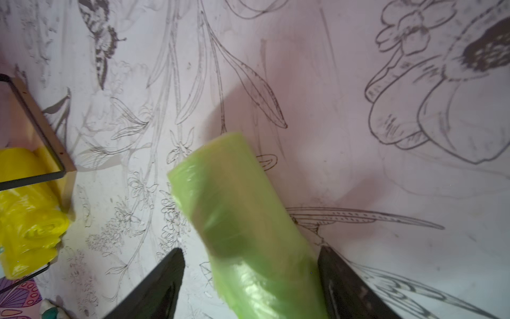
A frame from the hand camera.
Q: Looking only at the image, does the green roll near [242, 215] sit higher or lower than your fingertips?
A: higher
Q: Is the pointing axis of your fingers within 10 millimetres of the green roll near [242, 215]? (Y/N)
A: N
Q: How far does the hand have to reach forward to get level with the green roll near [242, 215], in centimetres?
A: 0.5 centimetres
